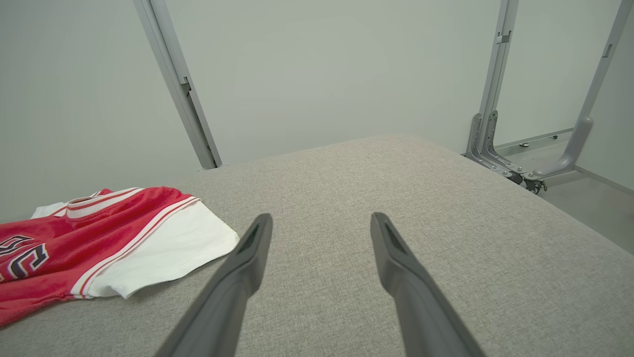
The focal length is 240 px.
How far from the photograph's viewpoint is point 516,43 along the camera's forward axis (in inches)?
31.76

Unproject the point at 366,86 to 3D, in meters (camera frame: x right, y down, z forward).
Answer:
(0.160, -0.360, 0.777)

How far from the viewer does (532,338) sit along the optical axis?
16.4 centimetres

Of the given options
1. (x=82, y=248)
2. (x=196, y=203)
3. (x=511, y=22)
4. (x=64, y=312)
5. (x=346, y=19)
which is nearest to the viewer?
(x=64, y=312)

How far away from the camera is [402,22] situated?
70.3cm

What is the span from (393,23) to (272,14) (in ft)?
1.146

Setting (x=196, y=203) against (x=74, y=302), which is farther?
(x=196, y=203)

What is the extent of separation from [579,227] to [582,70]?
1187 mm

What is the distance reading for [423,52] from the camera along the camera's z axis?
76.0cm

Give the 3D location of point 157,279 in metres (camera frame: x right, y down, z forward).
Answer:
(-0.139, 0.071, 0.213)

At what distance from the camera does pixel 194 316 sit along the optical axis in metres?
0.060

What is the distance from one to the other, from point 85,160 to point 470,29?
1.252 m

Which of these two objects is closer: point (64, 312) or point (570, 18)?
point (64, 312)

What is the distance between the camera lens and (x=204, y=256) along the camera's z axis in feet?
0.780

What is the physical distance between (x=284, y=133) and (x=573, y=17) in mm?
1110

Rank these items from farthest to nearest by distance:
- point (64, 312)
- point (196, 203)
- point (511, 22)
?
point (511, 22) > point (196, 203) > point (64, 312)

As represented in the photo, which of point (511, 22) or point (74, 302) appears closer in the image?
point (74, 302)

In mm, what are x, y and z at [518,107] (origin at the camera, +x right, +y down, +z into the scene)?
(812, -368, 949)

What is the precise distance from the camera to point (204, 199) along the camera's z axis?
34.8 cm

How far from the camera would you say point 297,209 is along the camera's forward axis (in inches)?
11.78

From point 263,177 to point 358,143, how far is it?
0.215 meters

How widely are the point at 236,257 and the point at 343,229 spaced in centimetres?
19.1

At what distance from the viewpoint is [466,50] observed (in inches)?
30.97
